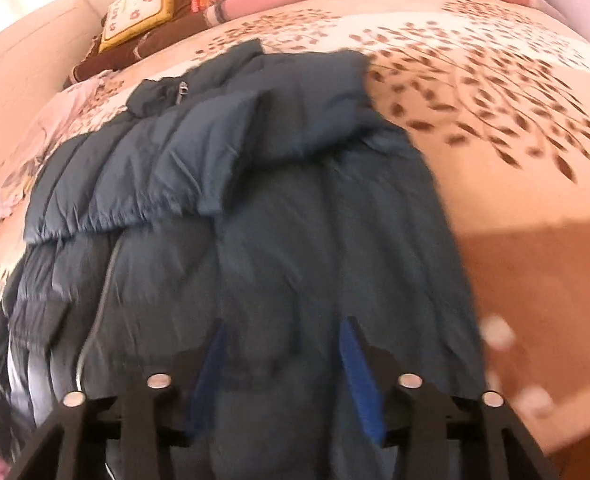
Question: Figure out whether the spot at pixel (111, 153) or the spot at pixel (338, 229) is nearer the camera.
[A] the spot at pixel (338, 229) [B] the spot at pixel (111, 153)
Answer: [A] the spot at pixel (338, 229)

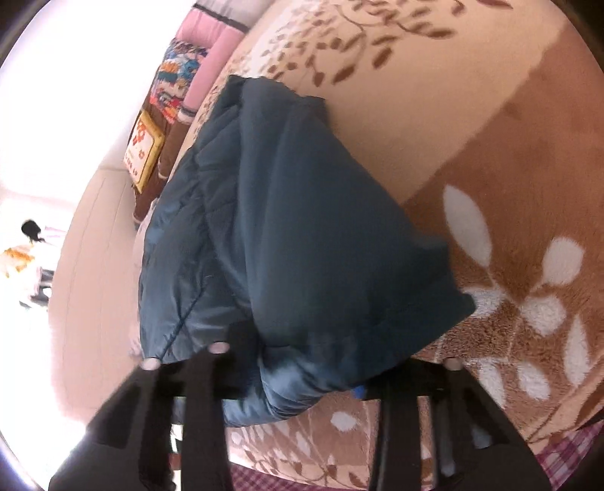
Question: Figure out whether the spot at pixel (109, 275) or the spot at pixel (188, 65) is nearer the camera.
[A] the spot at pixel (188, 65) [B] the spot at pixel (109, 275)
Answer: [A] the spot at pixel (188, 65)

